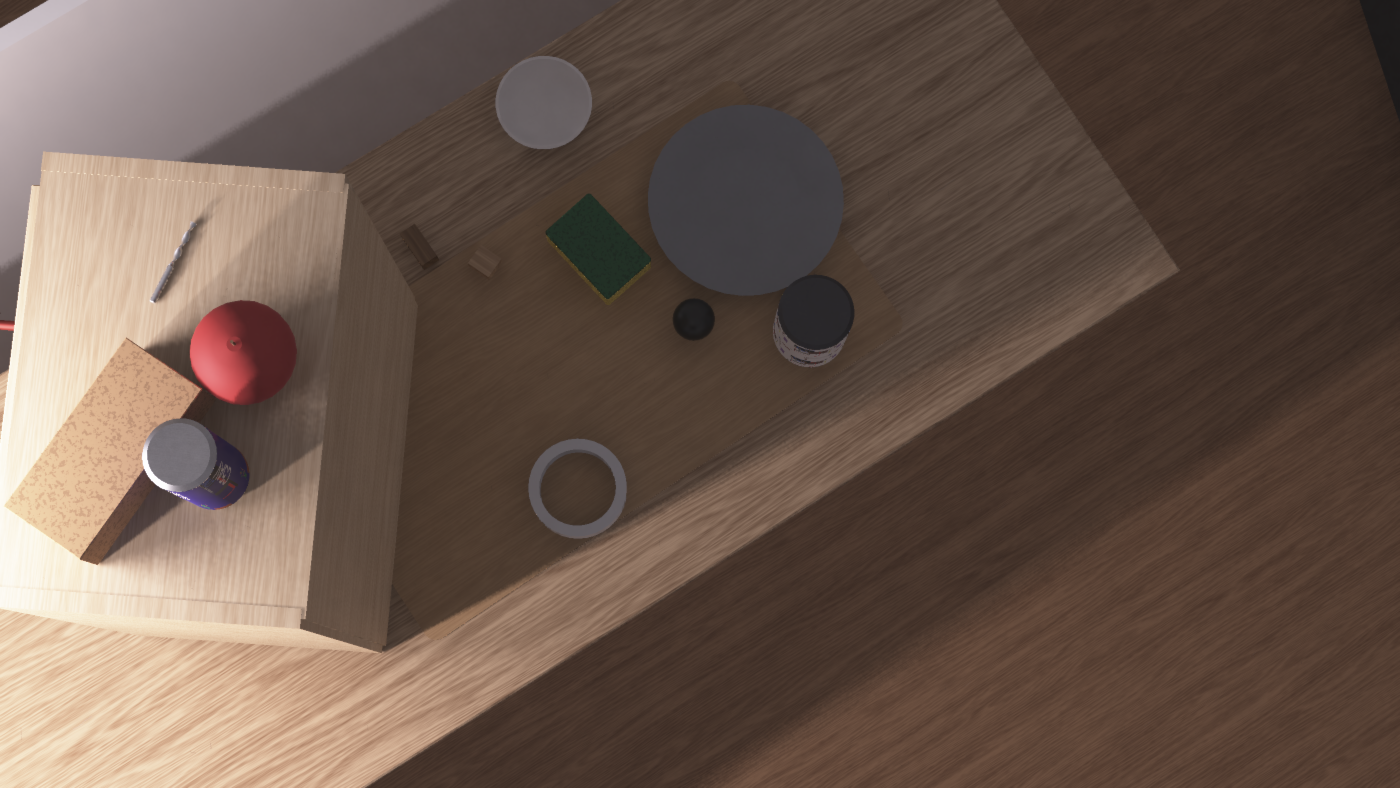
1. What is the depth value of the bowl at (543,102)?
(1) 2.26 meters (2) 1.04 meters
1
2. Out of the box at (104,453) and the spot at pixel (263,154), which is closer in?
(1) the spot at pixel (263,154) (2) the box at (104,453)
2
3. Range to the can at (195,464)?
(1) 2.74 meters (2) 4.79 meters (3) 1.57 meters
3
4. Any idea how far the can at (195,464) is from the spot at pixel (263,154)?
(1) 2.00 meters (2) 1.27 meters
2
